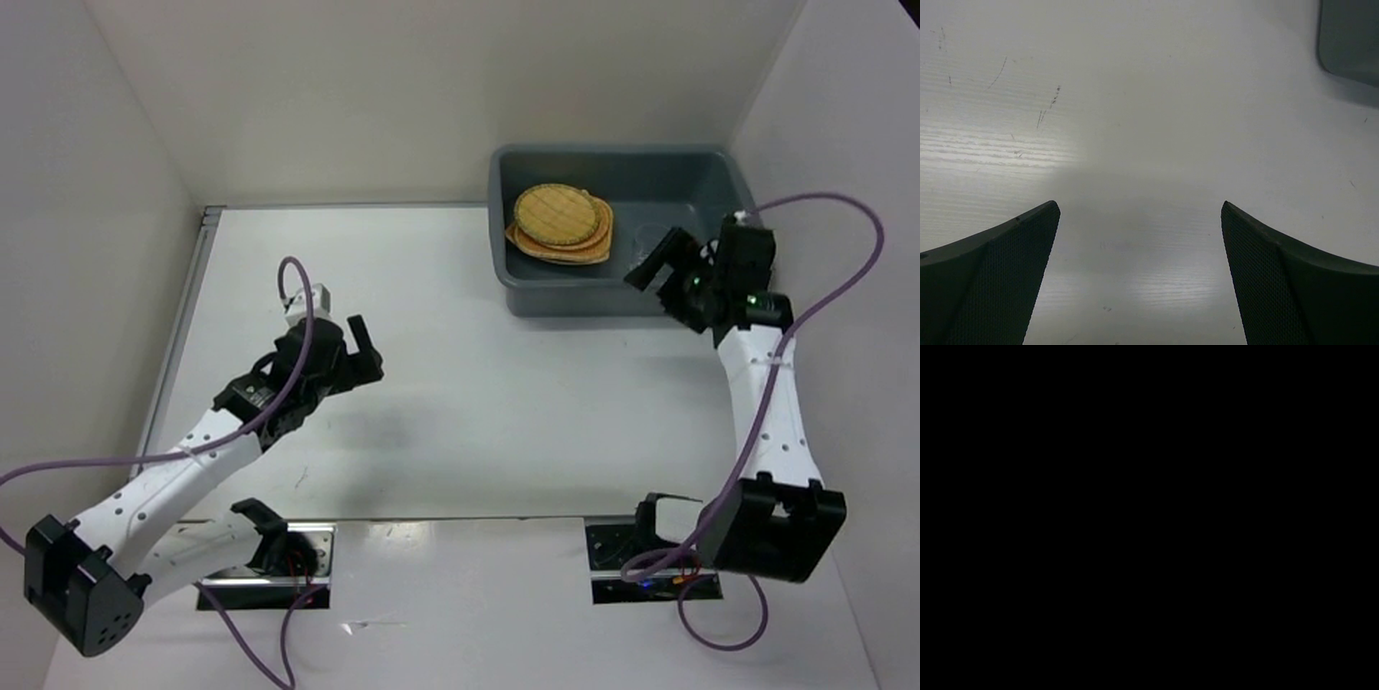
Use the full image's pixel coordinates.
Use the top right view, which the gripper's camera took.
Input: Estimate the straight-line distance from the gripper tips to the bin @ (x=1350, y=37). Round it.
Output: 14 inches
